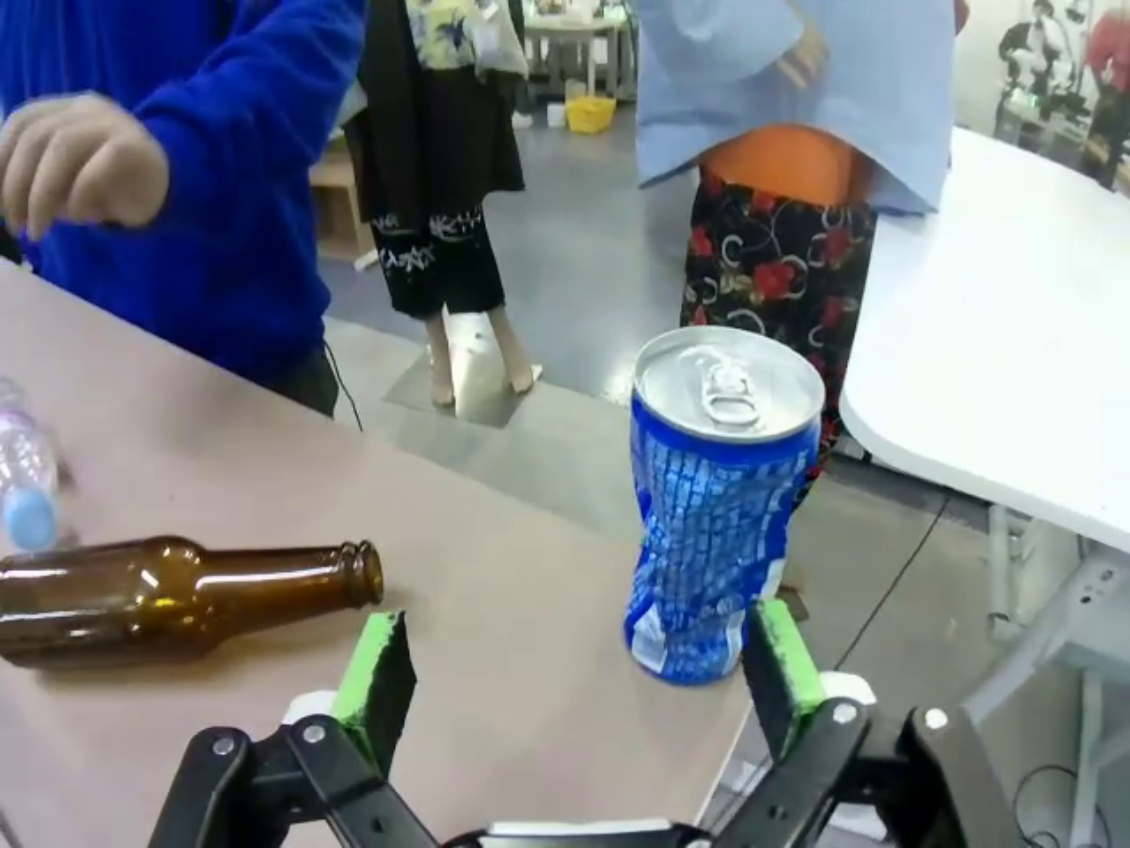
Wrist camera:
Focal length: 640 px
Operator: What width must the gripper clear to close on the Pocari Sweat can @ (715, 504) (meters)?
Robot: roughly 0.047m
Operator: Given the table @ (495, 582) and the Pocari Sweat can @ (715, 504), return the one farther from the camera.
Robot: the table
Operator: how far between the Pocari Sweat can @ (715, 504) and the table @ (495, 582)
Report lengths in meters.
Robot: roughly 0.136m
